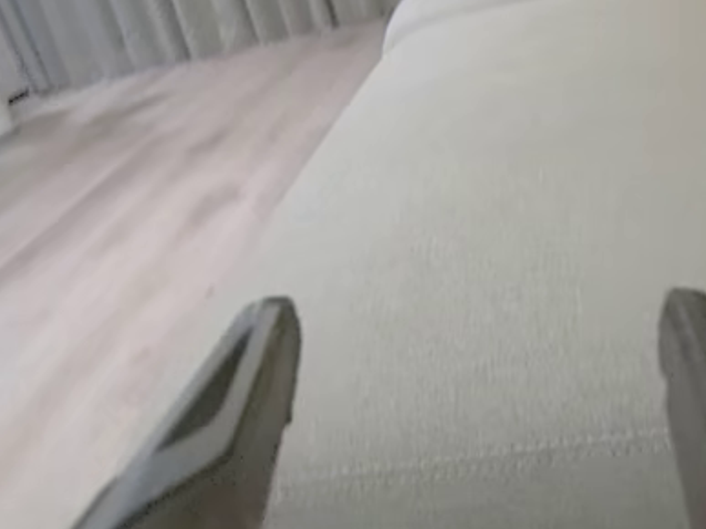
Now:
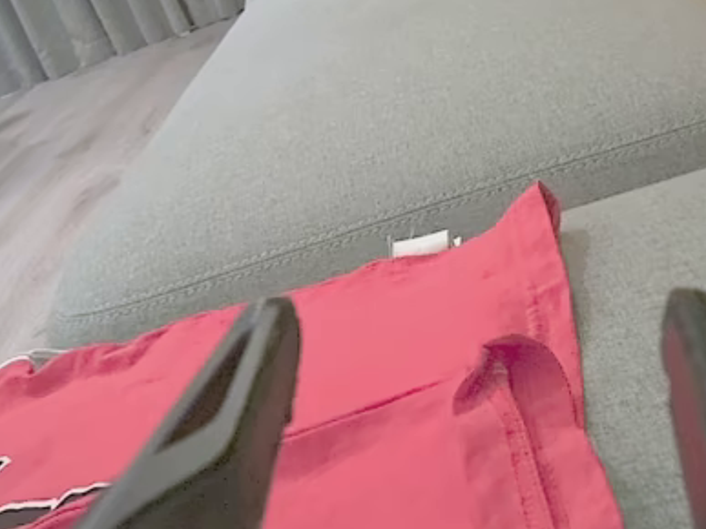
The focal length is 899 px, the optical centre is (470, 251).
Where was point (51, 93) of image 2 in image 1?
[192, 76]
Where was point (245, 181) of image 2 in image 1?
[340, 362]
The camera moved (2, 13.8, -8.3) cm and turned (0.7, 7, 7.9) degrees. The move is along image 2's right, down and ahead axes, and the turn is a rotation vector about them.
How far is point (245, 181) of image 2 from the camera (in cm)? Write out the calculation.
Same point in image 1: (340, 362)
Lens distortion: small
Without the rotation = (340, 362) rotated by (-0.7, -7, -7.9) degrees = (243, 401)
Shift in y = 401 - 181 = 220 px
Pixels from centre = 401 - 251 = 150 px
Depth = (focal length * move down - pixels from centre * move ahead) / shift = (899 * 13.8 - 150 * (-8.3)) / 220 = (12406.2 - (-1245)) / 220 = 13651.2 / 220 = 62.1 cm
